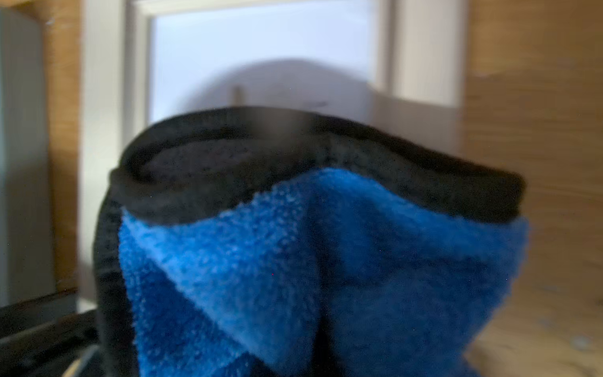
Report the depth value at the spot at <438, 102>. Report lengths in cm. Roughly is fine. 10 cm
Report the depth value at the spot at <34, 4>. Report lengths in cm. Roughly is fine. 13 cm
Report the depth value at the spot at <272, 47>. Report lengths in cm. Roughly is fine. 11 cm
